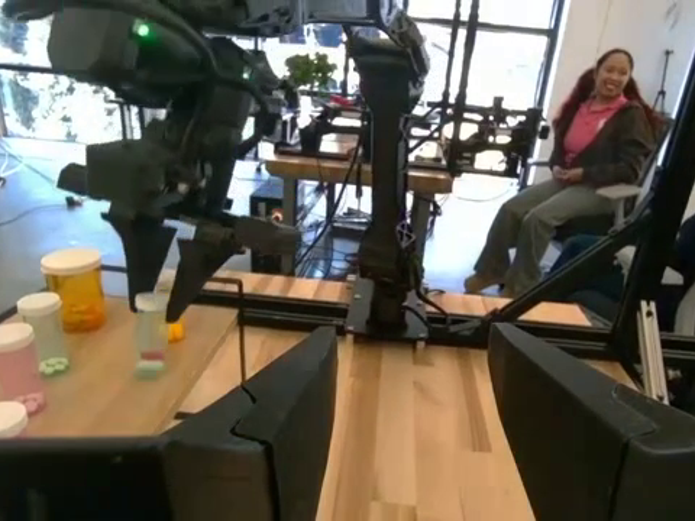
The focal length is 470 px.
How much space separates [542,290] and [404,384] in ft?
0.83

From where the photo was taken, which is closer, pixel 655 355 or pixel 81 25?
pixel 81 25

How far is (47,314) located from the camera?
14.02 inches

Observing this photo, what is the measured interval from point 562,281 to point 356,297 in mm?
325

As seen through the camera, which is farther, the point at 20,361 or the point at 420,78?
the point at 420,78

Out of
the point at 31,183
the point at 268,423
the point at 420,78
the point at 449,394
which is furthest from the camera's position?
the point at 31,183

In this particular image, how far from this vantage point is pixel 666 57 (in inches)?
148.36

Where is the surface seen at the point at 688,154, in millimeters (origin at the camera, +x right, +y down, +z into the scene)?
(447, -140, 589)

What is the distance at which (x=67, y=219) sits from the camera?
11.080 feet

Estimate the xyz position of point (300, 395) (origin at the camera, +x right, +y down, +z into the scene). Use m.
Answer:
(-0.007, 0.021, 0.071)

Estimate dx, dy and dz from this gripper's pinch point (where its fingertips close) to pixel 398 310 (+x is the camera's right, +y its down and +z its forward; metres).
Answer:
(0.066, 0.058, 0.620)

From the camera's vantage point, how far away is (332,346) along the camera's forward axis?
0.09 metres

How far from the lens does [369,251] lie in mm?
679

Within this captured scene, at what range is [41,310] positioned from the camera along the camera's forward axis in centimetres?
35.3

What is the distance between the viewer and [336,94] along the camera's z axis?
87.80 inches

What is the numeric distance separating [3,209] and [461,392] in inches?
151.91

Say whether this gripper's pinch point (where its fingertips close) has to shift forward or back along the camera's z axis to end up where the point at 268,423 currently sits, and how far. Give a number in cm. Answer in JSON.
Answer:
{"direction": "back", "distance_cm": 4.6}

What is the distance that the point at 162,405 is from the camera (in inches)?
13.76

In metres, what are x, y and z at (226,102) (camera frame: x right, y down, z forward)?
(-0.086, -0.113, 0.339)

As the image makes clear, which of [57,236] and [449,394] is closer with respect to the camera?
[449,394]

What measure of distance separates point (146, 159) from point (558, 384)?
0.962ft

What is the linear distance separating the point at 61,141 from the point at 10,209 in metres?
1.09

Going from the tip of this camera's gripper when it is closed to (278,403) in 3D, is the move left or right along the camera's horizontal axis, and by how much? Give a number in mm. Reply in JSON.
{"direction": "left", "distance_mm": 25}

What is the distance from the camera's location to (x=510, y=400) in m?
0.09

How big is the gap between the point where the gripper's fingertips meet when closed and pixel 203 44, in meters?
0.28

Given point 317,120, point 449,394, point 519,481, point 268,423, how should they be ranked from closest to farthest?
point 268,423 → point 519,481 → point 449,394 → point 317,120

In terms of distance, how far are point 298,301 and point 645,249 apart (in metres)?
0.53
